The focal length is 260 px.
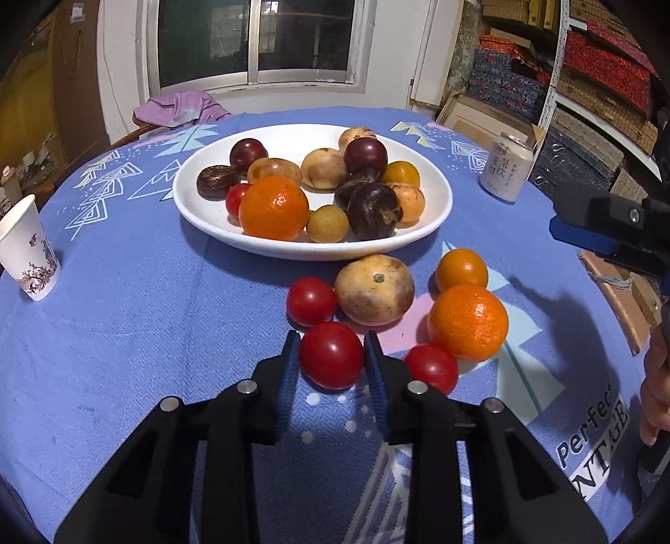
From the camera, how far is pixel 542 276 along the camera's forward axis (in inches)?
7.80

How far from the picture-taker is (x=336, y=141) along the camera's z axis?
12.02 inches

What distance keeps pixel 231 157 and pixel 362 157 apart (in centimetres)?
12.9

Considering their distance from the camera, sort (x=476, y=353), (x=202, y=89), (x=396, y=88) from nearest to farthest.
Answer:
(x=476, y=353), (x=202, y=89), (x=396, y=88)

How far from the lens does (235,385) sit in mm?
79

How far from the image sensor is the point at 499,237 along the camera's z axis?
0.760ft

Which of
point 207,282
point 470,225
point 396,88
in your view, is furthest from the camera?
point 396,88

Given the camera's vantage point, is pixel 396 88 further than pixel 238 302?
Yes

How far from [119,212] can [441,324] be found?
0.324 metres

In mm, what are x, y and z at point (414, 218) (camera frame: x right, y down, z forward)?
(65, -45, 190)

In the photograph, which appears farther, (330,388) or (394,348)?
(394,348)

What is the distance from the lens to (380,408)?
80 millimetres

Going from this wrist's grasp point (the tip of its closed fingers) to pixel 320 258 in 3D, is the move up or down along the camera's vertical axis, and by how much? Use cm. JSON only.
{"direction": "up", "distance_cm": 4.5}

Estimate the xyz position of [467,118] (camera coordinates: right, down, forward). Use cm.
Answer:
(74.9, -86.4, 107.2)

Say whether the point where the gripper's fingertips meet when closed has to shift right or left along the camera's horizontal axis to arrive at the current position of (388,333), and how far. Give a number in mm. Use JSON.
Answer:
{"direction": "right", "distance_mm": 34}

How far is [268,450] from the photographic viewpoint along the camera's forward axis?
0.321 ft

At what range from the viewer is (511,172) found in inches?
10.25

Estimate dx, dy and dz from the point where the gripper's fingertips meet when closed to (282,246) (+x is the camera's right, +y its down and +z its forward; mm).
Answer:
(-25, -50, 3)

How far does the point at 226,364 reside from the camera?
12.5 cm

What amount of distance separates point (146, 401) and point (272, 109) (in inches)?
53.70

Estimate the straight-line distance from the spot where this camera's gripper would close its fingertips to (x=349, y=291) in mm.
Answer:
29

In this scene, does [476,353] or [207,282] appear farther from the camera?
[207,282]

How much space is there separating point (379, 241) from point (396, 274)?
0.021 m

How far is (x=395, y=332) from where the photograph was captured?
149mm

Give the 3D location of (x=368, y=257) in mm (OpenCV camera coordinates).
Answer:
(22, -11, 149)

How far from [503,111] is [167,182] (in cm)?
145.8

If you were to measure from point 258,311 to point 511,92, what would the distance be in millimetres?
1569
